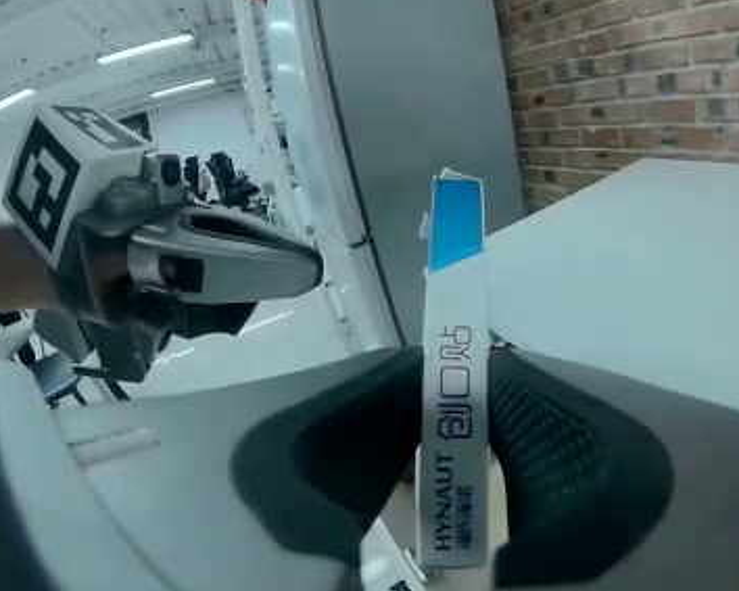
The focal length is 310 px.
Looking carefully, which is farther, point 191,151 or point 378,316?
point 191,151

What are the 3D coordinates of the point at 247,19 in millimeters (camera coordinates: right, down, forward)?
(-465, -833, 785)

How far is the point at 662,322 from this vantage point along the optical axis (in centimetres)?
18.2

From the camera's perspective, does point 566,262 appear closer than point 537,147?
Yes

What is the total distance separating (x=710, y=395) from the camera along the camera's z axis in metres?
0.124

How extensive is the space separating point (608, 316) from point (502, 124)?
713 millimetres

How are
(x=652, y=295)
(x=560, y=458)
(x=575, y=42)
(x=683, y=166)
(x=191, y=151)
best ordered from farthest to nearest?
(x=191, y=151), (x=575, y=42), (x=683, y=166), (x=652, y=295), (x=560, y=458)

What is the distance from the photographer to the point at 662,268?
0.728 ft

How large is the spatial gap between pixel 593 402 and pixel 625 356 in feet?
0.540

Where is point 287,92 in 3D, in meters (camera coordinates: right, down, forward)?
(-0.238, -0.491, 0.708)

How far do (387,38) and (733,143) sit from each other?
0.762m

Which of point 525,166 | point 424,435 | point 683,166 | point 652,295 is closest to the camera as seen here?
point 424,435

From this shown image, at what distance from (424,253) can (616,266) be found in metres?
0.540

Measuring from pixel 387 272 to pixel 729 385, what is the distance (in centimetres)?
67.4

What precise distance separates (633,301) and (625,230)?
5.93 inches

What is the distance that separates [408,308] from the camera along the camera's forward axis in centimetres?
82.4

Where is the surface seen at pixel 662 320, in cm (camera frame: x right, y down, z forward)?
(22.0, 3.6, 18.3)

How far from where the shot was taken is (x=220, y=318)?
0.205 m

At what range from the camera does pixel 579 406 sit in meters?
0.069

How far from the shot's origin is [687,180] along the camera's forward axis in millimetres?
328

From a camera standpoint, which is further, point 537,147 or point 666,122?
point 537,147

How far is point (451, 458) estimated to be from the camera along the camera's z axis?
11.4 centimetres

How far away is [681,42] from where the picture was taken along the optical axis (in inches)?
10.43
